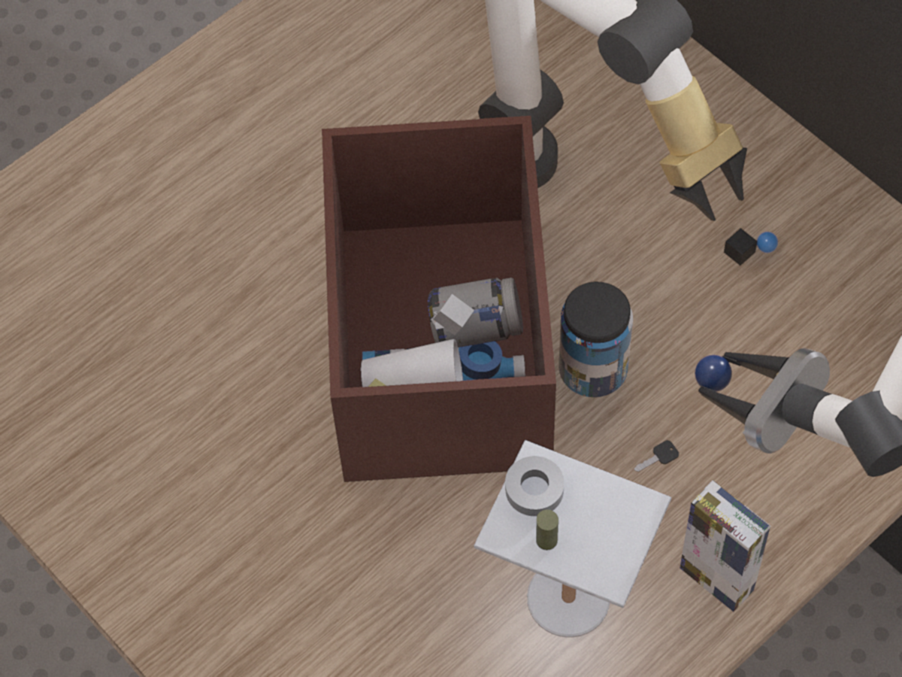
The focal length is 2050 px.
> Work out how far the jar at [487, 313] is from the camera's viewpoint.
about 2.47 m
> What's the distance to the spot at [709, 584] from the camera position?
about 2.43 m
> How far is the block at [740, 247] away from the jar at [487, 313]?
about 0.39 m
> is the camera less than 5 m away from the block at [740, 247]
yes
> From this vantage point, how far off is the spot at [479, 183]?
about 2.64 m
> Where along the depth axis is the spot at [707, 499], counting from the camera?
about 2.31 m
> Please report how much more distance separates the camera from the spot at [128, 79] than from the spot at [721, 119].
about 1.19 m
